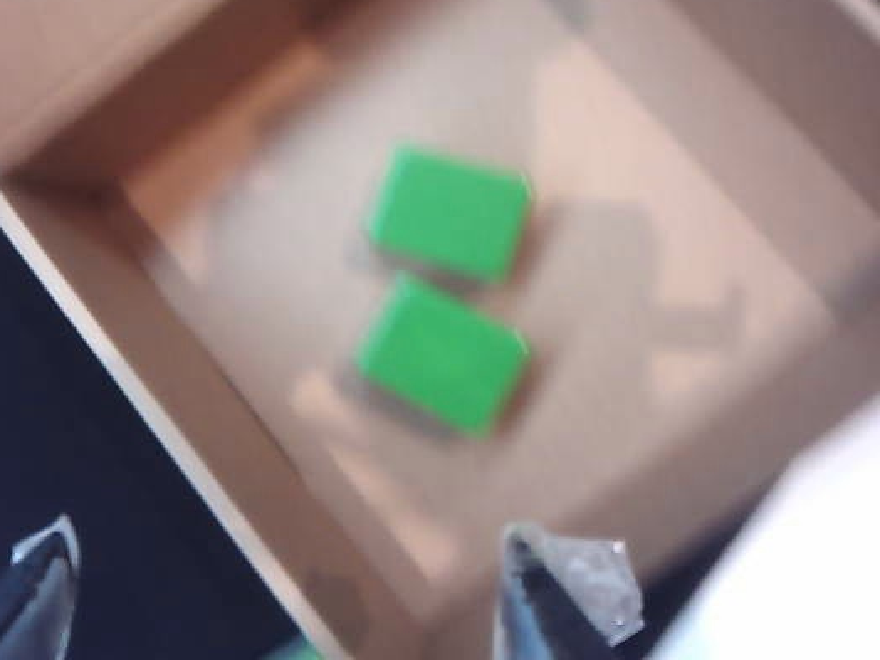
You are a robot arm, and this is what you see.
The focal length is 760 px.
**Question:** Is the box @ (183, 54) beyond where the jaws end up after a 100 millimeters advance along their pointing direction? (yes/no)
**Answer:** Yes.

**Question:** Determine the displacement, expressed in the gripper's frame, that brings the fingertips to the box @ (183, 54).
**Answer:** Left by 0.040 meters, up by 0.026 meters and forward by 0.147 meters.

